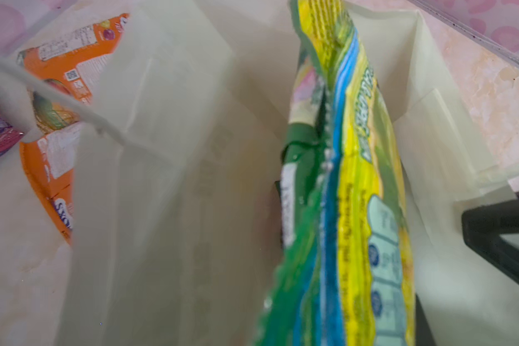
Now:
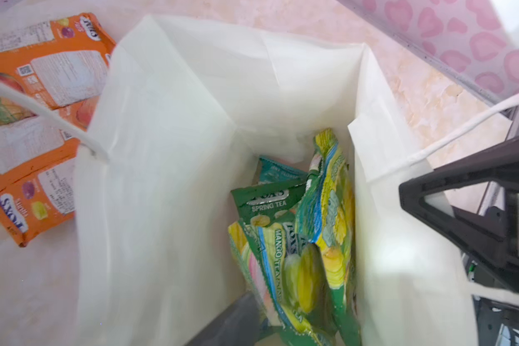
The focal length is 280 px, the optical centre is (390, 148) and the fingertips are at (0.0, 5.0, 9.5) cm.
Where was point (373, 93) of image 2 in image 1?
[428, 80]
